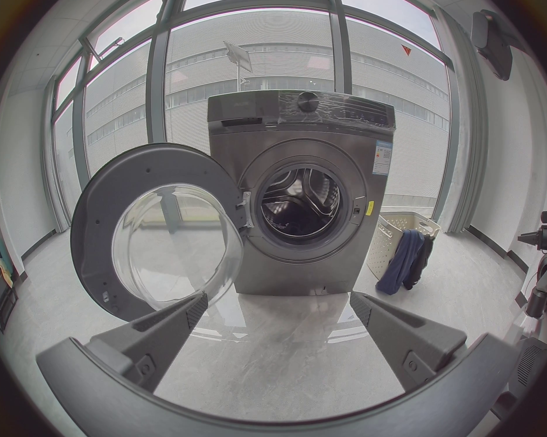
- Report the depth value at point (245, 112). [centimeters]
- 35.8 centimeters
- If you measured straight from point (354, 332) to point (354, 194) with a ruler, what would you get (centimeters)?
- 57.1 centimeters
- Taking depth into account, what's the distance between point (245, 112) and point (235, 212) (centimeters)?
- 28.6 centimeters
